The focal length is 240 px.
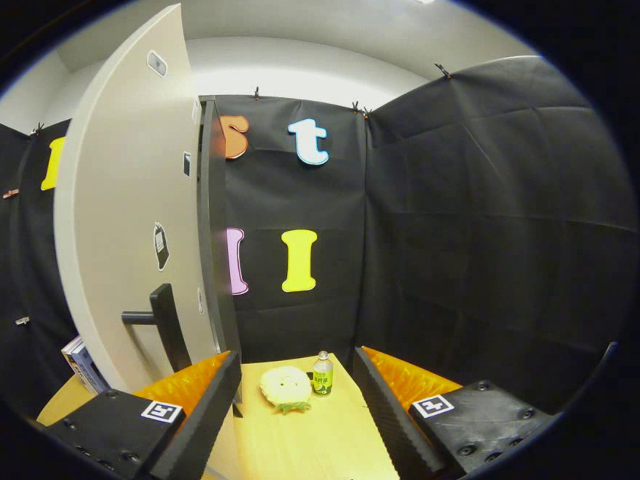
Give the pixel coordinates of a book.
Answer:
(83, 363)

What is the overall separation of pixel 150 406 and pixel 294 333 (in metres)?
1.10

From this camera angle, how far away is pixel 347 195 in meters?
1.14

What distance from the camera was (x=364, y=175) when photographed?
3.842ft

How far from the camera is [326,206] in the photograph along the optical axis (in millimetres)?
1095

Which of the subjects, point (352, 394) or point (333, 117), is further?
point (333, 117)

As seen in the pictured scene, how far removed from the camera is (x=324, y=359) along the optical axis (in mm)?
620

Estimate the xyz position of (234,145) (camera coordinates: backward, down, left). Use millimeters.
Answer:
(-933, -487, 362)

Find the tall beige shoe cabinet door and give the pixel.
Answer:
[130, 222]

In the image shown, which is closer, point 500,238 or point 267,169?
point 500,238

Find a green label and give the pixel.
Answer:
(322, 379)

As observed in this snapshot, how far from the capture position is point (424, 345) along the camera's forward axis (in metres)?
0.82

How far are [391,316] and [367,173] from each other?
81.7 cm

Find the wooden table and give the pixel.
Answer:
(298, 448)

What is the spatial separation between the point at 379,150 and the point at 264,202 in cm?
63.9

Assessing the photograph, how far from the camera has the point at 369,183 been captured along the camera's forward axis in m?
1.18

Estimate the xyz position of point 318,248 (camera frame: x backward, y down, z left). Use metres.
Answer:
(-1.085, 0.045, 0.008)

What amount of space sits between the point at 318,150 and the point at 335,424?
1.23m

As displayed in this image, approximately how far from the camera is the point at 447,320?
2.434ft

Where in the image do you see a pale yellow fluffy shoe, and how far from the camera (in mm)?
(286, 387), 585 mm

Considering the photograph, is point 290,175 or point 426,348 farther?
point 290,175

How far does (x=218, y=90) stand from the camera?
892 mm
